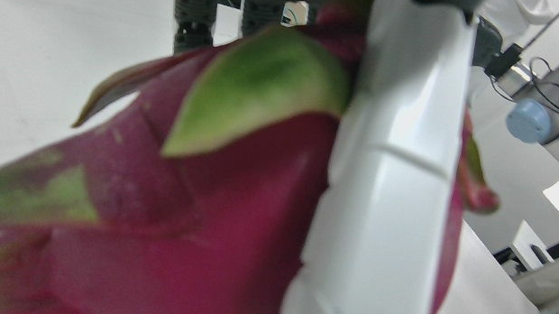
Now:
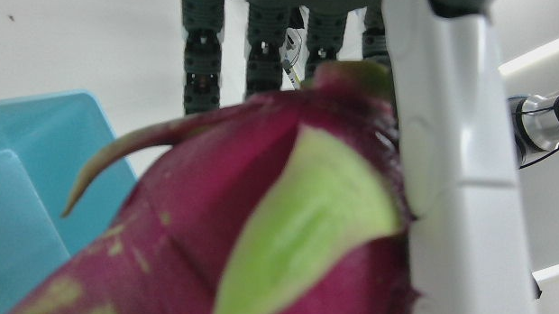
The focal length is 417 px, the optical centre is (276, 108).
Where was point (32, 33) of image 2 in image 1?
hidden
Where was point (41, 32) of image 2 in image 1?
hidden
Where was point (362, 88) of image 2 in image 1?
moved
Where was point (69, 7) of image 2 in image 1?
hidden
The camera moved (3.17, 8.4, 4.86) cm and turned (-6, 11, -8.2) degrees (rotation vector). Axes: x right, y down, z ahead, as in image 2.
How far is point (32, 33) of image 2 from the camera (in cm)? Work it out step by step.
In image 1: hidden, so can't triangulate
Depth ≈ 46.2 cm
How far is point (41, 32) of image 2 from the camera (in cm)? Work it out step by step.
In image 1: hidden, so can't triangulate
Depth ≈ 47.6 cm
